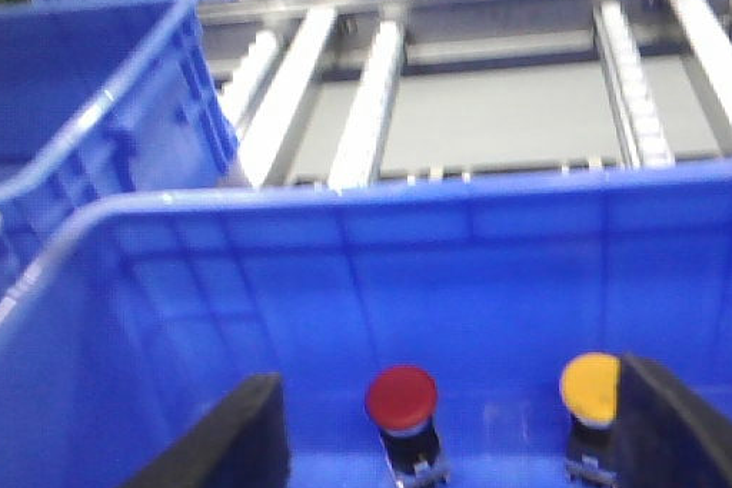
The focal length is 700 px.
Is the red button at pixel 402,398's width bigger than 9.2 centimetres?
no
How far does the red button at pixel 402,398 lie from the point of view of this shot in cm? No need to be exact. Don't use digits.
thirty-seven centimetres
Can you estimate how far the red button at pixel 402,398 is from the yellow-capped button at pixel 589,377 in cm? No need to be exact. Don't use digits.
ten centimetres
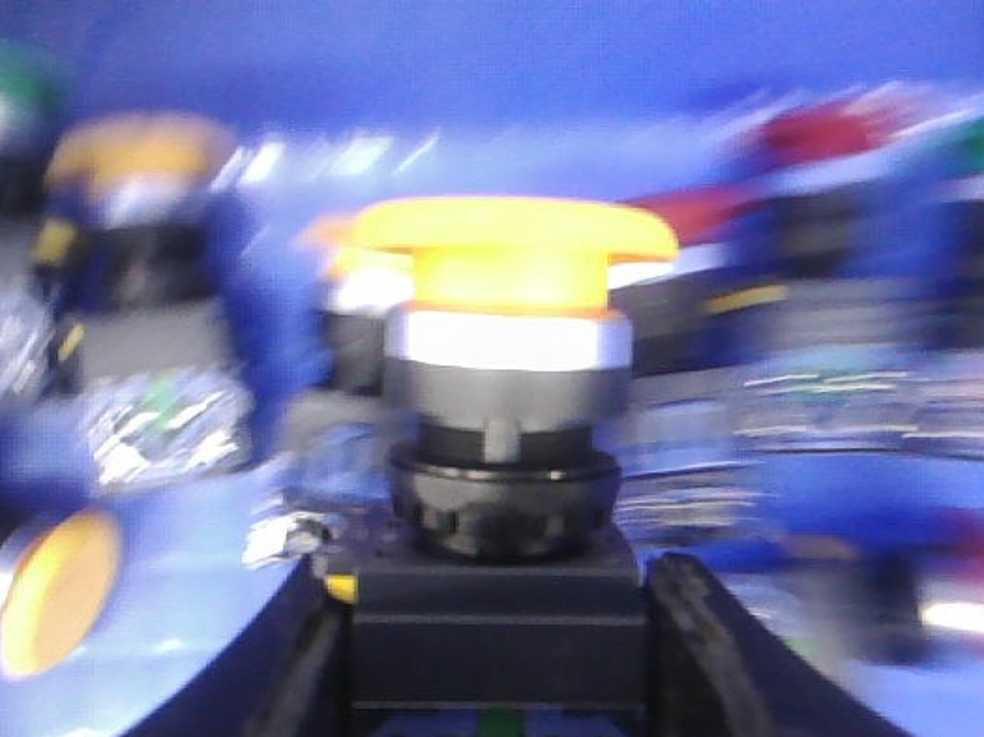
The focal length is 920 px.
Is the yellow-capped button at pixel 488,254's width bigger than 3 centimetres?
no
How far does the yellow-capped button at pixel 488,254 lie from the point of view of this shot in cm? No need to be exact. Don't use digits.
ten centimetres
